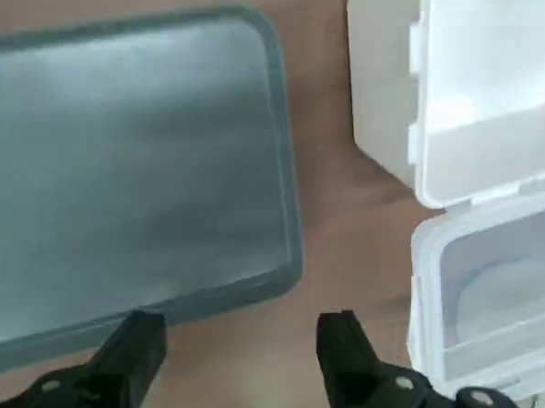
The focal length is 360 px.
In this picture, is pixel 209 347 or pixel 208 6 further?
pixel 209 347

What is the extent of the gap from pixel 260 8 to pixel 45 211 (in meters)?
0.218

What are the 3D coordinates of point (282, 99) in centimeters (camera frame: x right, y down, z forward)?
(0.8, -8.0, 27.1)

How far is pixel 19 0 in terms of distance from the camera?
216 millimetres

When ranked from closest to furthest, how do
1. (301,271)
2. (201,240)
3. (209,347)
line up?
(201,240), (301,271), (209,347)

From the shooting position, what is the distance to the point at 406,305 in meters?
0.421

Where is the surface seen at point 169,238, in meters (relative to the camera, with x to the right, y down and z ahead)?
(-0.087, 0.029, 0.300)

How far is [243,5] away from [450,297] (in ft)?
1.295

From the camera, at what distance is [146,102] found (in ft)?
0.825

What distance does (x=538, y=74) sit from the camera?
32.7 centimetres

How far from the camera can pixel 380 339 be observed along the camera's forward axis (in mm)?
434

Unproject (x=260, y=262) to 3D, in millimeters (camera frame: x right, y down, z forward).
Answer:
(-11, 55, 334)

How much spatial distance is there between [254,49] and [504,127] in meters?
0.231

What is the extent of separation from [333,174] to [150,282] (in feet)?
0.619

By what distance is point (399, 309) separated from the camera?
1.383 feet

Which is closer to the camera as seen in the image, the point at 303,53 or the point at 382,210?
the point at 303,53

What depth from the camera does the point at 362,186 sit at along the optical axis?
1.100 ft

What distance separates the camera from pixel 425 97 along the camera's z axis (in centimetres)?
19.1

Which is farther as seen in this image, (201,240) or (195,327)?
(195,327)

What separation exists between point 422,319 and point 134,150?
0.236 m

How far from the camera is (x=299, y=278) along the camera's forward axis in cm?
34.1

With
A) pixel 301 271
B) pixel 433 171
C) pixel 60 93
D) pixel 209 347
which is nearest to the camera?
pixel 60 93

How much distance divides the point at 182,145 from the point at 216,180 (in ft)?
0.127
